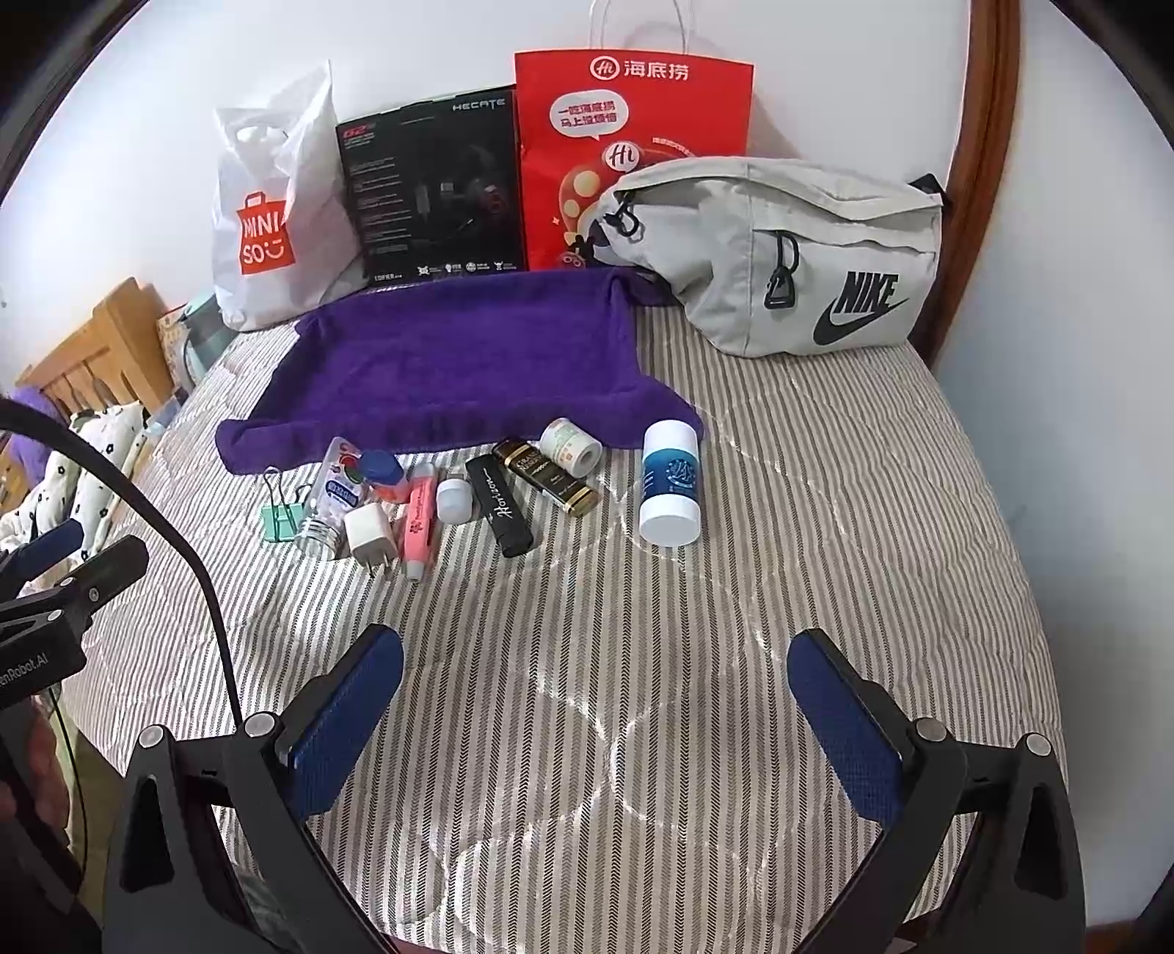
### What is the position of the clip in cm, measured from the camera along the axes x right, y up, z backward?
(-22.6, -1.0, -26.9)

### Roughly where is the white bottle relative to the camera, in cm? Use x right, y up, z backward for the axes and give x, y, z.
(4.2, 0.9, -25.8)

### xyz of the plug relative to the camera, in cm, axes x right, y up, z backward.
(-14.0, -2.0, -25.0)

